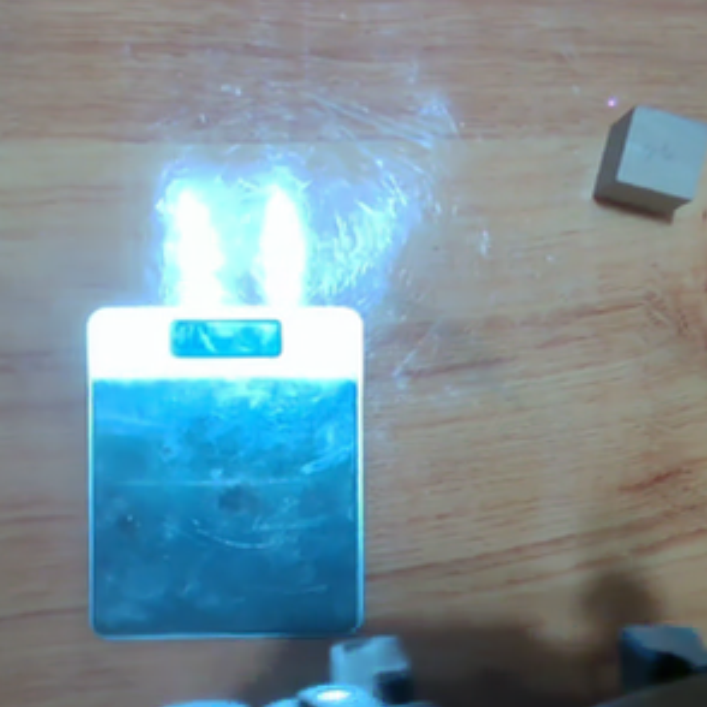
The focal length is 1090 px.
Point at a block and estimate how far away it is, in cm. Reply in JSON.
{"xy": [657, 140], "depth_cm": 40.3}
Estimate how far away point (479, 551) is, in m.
0.430
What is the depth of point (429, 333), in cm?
43.0
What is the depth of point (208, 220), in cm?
42.7
